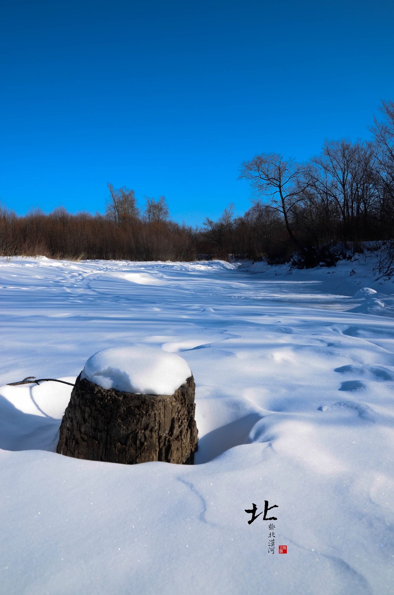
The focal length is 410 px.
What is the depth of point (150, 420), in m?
1.15
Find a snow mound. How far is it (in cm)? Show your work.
Position in the image: (137, 370)
Edges: (84, 367), (190, 374)
Size in pixels = sqrt((190 - 84)^2 + (374 - 367)^2) = 106 px
Actual size: about 31.0 cm
Distance from the camera = focal length * actual size / size in pixels = 410 * 31.0 / 106 = 119.9 cm
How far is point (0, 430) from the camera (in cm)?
131.9
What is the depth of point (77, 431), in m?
1.18
